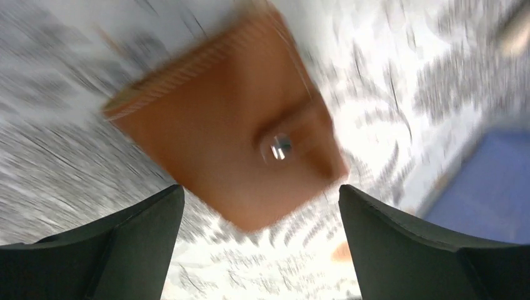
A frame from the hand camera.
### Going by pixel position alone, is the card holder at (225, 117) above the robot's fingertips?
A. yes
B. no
A

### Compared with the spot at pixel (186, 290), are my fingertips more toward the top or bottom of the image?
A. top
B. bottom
A

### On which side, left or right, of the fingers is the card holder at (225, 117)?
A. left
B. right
A

